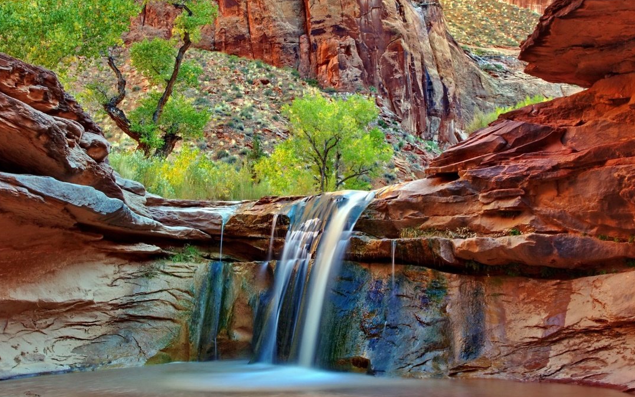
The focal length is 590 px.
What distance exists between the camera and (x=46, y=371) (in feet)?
31.3

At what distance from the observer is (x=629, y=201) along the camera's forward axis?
27.8ft

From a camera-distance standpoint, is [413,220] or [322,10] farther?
[322,10]

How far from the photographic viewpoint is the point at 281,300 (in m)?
11.2

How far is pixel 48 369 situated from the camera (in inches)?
377

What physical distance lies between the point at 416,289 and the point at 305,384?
104 inches

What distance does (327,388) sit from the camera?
8075mm

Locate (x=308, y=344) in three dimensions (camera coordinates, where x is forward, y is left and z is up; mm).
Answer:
(10276, 160, -2532)

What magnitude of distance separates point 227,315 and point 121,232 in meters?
2.61

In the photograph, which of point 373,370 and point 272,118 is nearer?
point 373,370

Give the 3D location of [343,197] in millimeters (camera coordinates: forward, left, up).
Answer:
(12272, -528, 18)

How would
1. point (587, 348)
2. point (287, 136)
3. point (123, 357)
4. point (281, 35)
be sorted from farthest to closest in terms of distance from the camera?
point (281, 35)
point (287, 136)
point (123, 357)
point (587, 348)

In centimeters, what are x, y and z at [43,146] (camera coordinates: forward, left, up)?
(880, 408, 78)

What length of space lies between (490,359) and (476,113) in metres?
40.9

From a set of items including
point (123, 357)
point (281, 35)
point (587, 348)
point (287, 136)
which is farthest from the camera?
point (281, 35)

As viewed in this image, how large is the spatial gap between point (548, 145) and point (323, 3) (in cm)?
3439

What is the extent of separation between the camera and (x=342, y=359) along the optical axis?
986 centimetres

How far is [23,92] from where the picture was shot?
8.96m

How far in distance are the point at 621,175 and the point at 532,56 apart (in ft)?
7.61

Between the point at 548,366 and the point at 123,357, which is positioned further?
the point at 123,357

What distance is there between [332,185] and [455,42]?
32604 millimetres

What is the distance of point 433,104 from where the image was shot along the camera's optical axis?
46184 mm

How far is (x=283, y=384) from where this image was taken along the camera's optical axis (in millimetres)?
8467
